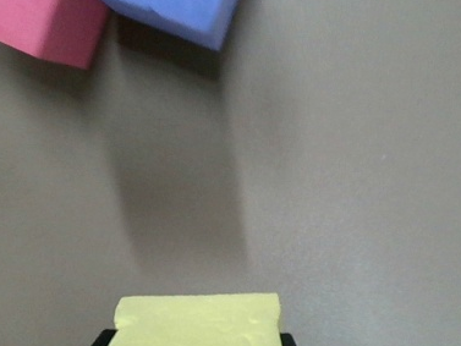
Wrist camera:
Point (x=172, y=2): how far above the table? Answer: around 2.3 inches
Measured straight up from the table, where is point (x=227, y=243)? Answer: around 0.0 inches
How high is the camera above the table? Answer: around 10.3 inches
